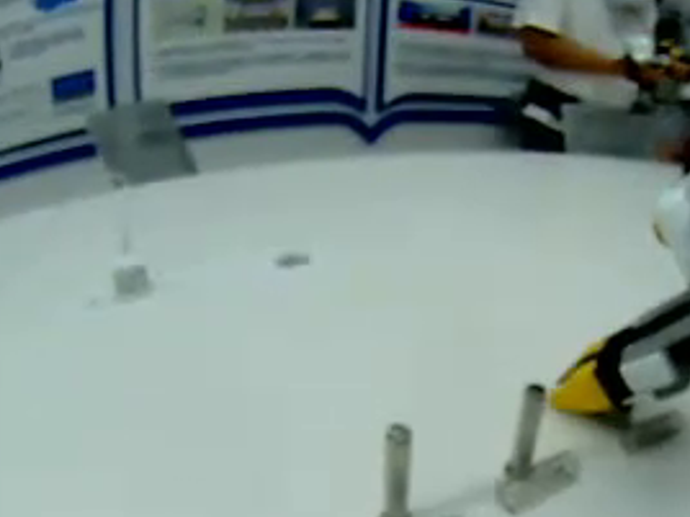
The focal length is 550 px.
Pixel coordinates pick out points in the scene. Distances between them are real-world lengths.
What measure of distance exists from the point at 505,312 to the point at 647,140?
4.712ft

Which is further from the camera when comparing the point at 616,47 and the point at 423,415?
the point at 616,47

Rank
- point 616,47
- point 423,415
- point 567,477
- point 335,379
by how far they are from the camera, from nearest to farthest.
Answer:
point 567,477 < point 423,415 < point 335,379 < point 616,47

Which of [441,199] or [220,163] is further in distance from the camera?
[220,163]

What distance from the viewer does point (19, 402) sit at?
0.36 meters

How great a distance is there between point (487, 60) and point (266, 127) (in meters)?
1.11

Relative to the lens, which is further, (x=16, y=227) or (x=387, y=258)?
(x=16, y=227)

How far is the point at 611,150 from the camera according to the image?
59.76 inches

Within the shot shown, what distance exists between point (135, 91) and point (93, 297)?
1733 millimetres

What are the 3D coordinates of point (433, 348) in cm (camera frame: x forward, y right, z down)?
(40.8, 6.7, 6.8)

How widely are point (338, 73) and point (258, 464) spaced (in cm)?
221.4

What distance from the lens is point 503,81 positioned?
8.522ft

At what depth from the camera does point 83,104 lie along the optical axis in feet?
6.34

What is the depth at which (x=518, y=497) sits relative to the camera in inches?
9.93

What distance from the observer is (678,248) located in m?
0.25

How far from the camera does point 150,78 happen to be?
6.587 feet

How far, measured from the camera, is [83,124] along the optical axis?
1.96 meters

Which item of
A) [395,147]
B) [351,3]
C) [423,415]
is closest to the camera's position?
[423,415]

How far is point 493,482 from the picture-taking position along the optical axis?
27.1 centimetres

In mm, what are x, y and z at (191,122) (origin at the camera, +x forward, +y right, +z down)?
(2144, -625, -578)

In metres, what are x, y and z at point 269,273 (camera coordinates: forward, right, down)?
(0.559, -0.077, 0.014)

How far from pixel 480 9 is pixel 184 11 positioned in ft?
4.37

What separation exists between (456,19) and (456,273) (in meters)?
2.21
